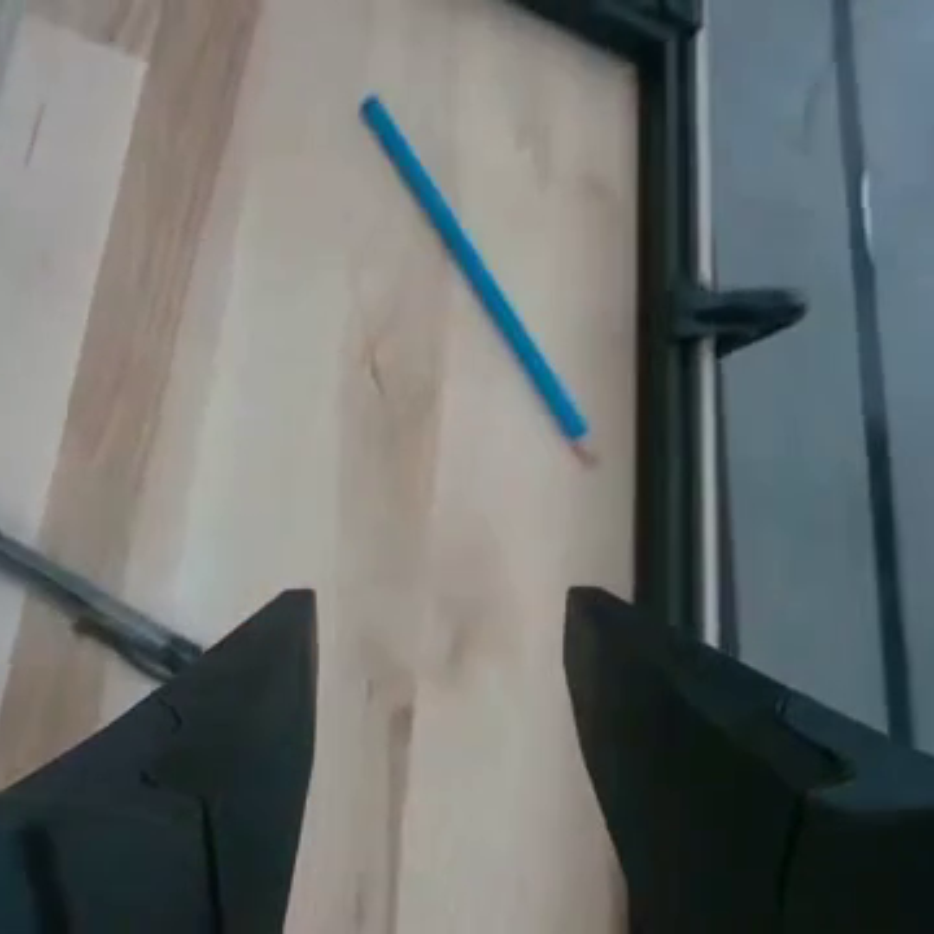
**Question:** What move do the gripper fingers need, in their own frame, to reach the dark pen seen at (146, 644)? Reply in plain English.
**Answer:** Should be 0.076m left, 0.084m down and 0.125m forward.

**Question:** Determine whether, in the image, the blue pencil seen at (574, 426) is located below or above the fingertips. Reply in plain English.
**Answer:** The blue pencil seen at (574, 426) appears above the fingertips in the image.

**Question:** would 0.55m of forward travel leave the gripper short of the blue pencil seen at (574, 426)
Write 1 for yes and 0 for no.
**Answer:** 0

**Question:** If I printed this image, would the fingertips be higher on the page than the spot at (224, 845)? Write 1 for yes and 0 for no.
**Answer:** 1.

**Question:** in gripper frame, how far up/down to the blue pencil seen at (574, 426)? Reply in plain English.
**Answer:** Move 0.048m down.

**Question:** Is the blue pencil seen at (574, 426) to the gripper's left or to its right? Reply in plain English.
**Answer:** Pretty sure it's right.

